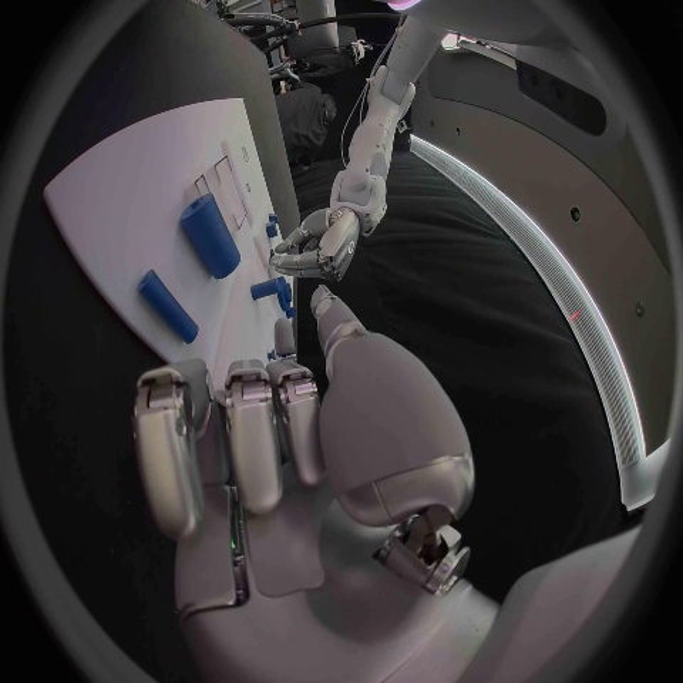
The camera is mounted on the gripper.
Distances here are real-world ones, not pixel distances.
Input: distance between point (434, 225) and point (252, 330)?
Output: Around 1311 mm.
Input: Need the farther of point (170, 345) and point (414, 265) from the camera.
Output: Point (414, 265).
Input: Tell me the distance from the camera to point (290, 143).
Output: Around 990 mm.
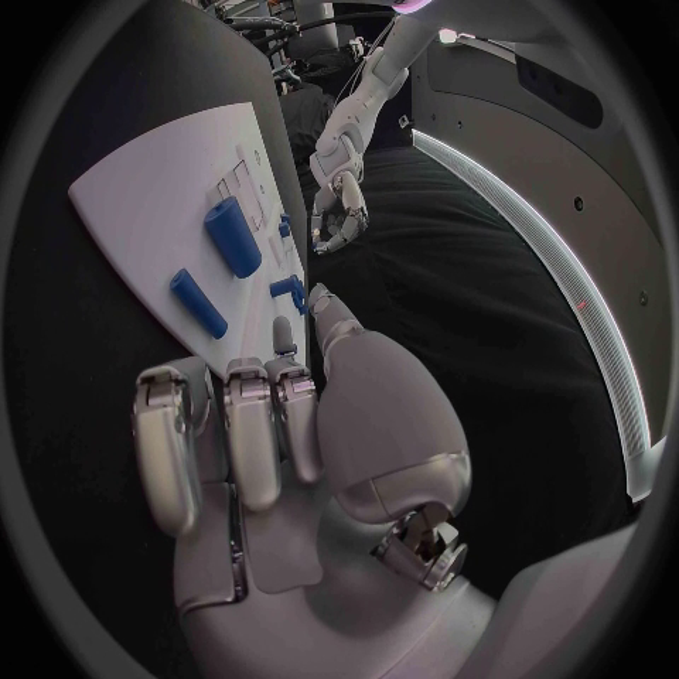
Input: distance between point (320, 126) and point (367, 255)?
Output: Around 969 mm.
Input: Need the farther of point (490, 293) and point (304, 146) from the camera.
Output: Point (304, 146).
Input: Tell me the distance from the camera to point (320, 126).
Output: Around 1085 mm.
